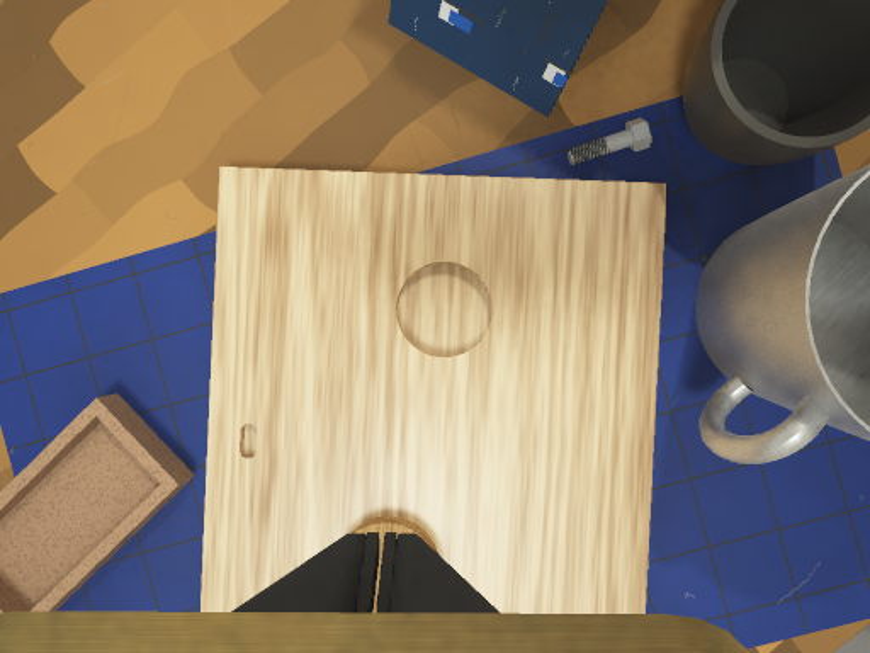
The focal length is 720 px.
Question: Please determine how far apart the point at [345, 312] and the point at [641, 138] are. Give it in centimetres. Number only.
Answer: 15.7

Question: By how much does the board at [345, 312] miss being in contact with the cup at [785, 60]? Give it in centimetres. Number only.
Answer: 2.2

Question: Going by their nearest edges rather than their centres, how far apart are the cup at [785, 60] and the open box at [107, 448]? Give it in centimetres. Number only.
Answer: 27.9

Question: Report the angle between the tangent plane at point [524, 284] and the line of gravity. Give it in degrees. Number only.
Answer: 90

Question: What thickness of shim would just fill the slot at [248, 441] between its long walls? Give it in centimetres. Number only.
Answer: 0.8

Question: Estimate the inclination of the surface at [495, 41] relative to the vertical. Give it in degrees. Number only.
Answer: 23

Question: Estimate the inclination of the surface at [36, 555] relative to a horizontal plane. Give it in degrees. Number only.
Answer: 0

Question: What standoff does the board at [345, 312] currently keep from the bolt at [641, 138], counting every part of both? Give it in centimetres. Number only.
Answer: 0.8

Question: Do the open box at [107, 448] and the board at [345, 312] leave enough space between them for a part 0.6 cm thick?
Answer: yes

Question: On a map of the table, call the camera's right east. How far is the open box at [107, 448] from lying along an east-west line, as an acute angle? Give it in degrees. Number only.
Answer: 44

